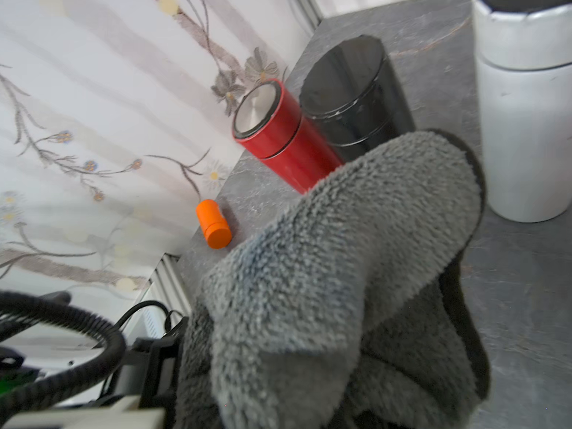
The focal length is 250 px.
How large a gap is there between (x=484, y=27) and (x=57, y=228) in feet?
2.294

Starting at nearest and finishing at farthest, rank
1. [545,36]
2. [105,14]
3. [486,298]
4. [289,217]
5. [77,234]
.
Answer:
[289,217] → [545,36] → [486,298] → [105,14] → [77,234]

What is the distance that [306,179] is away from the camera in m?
0.249

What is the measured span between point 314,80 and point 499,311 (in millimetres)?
261

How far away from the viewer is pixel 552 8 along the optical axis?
0.326 ft

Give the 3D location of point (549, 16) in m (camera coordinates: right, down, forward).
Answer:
(0.107, -0.075, 0.101)

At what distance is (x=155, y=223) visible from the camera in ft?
2.025

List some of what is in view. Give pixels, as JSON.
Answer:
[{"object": "grey cloth", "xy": [340, 278]}]

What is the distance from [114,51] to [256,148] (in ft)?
1.483

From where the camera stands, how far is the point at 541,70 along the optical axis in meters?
0.118

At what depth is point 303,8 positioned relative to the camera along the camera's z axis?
0.635 metres

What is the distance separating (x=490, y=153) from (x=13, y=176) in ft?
2.292

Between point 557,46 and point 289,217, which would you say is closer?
point 289,217

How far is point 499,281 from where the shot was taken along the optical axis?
249 mm

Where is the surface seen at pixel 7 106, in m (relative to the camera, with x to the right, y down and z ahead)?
(-0.471, -0.170, 0.398)

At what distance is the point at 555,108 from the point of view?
0.425 feet

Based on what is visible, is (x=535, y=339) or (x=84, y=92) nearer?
(x=535, y=339)

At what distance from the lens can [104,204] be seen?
1.759 feet
